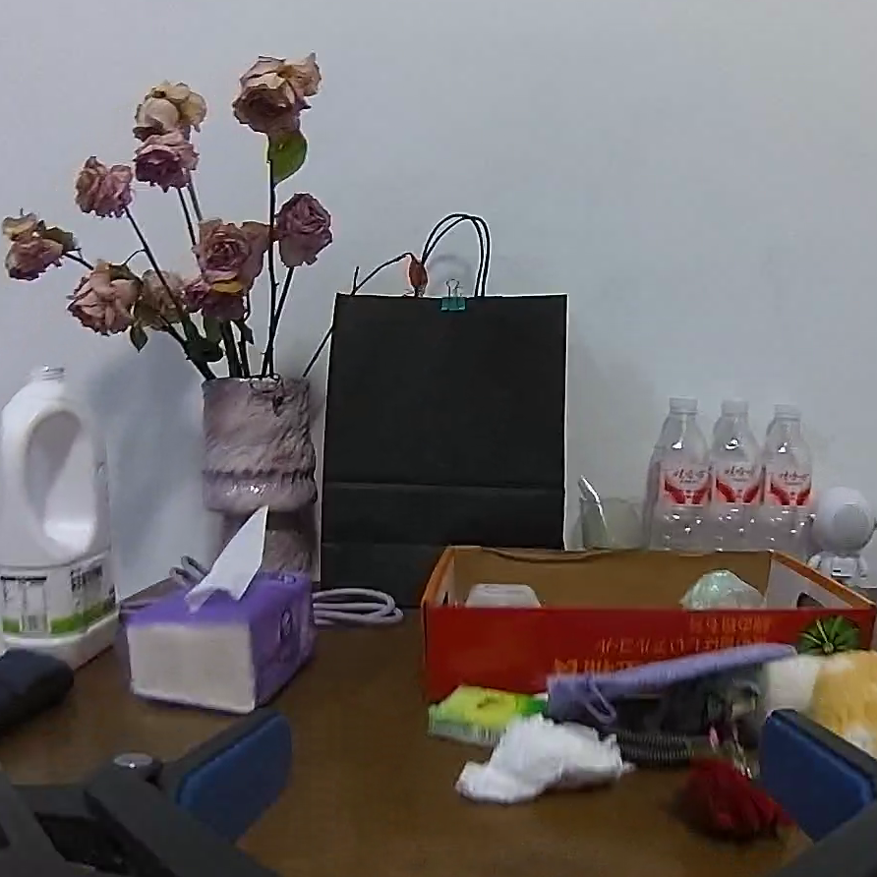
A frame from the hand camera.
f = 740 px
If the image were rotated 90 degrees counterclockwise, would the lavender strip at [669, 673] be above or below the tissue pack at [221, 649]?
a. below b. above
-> b
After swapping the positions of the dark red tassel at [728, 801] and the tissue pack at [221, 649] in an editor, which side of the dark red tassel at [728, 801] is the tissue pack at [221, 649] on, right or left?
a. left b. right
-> b
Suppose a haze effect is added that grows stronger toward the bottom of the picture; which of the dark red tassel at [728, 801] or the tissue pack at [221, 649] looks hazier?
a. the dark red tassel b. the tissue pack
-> a
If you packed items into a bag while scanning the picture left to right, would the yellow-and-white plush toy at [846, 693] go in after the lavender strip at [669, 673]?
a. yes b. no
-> a
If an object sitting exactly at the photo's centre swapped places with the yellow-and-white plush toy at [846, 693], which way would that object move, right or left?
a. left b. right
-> b
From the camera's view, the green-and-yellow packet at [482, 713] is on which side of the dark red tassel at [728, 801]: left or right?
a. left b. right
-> a
